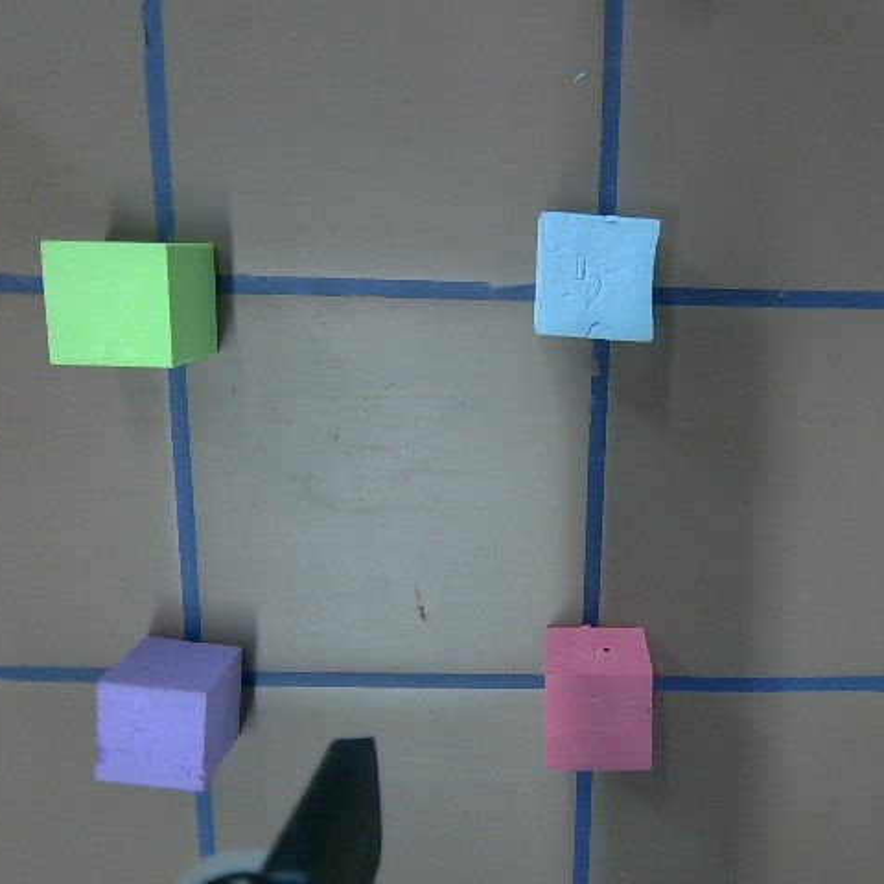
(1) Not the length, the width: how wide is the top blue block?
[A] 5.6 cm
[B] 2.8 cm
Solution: A
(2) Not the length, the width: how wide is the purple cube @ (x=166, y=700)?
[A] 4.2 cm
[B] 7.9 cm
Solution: B
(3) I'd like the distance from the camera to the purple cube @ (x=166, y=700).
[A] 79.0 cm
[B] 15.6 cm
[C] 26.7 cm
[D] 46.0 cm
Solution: D
